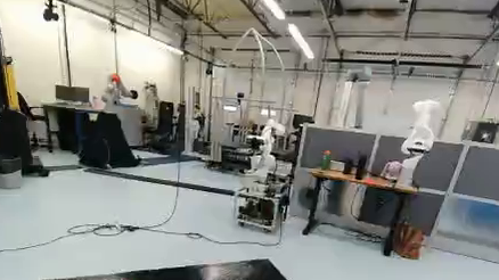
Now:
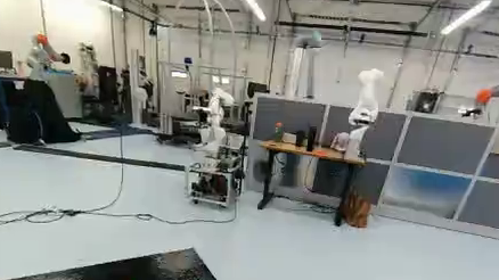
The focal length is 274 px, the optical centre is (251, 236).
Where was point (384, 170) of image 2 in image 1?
[438, 200]
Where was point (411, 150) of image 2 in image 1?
[469, 181]
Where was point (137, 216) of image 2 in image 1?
[187, 235]
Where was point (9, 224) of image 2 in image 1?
[79, 236]
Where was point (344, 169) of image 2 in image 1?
[395, 198]
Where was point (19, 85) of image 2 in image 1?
[93, 117]
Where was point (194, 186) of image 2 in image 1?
[241, 209]
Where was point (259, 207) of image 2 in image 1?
[304, 233]
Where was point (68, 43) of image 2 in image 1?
[137, 81]
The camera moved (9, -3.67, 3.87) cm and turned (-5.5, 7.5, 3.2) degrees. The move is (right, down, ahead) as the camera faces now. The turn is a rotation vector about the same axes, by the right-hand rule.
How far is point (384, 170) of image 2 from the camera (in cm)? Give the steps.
Same point in image 1: (438, 200)
Lens distortion: small
Without the rotation = (438, 200) rotated by (5.5, -7.5, -3.2) degrees = (389, 168)
Shift in x = 389 − 384 = 5 px, too small to triangulate
Depth by eye ≈ 323.1 cm
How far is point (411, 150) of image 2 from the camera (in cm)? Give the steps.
Same point in image 1: (469, 181)
Lens distortion: small
Without the rotation = (469, 181) rotated by (5.5, -7.5, -3.2) degrees = (416, 149)
Shift in x = 416 − 411 = 5 px, too small to triangulate
Depth by eye ≈ 307.5 cm
